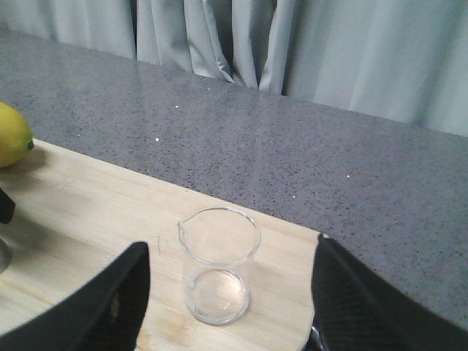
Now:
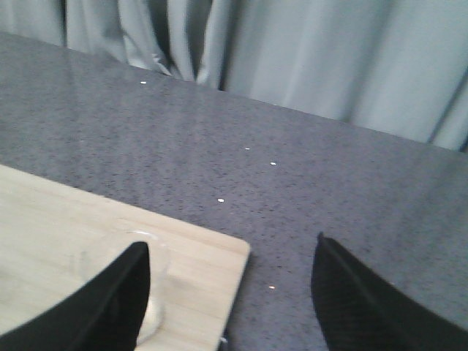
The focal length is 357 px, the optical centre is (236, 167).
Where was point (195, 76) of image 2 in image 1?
[258, 83]
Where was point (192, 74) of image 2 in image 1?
[255, 81]
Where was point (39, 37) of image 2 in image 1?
[113, 51]
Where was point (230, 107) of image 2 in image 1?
[295, 111]
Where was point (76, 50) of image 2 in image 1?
[146, 62]
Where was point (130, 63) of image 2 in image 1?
[195, 73]
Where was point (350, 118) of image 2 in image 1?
[423, 121]
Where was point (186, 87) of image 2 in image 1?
[249, 93]
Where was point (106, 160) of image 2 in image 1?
[180, 157]
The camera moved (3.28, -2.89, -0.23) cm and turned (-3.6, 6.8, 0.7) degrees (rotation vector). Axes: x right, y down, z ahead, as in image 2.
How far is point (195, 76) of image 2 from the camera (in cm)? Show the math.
In image 1: (258, 83)
Lens distortion: small
With the camera's turn undone = (258, 83) rotated by (3.6, -6.8, -0.7) degrees = (214, 59)
Parallax in x = 214 - 195 = 19 px
Pixels from centre = 214 - 236 = -22 px
Depth = (focal length * move right - pixels from centre * move ahead) / parallax = (357 * 3.28 - (-22) * (-0.23)) / 19 = (1170.96 - 5.06) / 19 = 1165.9 / 19 = 61.4 cm
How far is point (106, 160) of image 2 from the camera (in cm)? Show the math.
In image 1: (180, 157)
Lens distortion: small
With the camera's turn undone = (180, 157) rotated by (3.6, -6.8, -0.7) degrees = (135, 135)
Parallax in x = 135 - 106 = 29 px
Pixels from centre = 135 - 236 = -101 px
Depth = (focal length * move right - pixels from centre * move ahead) / parallax = (357 * 3.28 - (-101) * (-0.23)) / 29 = (1170.96 - 23.23) / 29 = 1147.73 / 29 = 39.6 cm
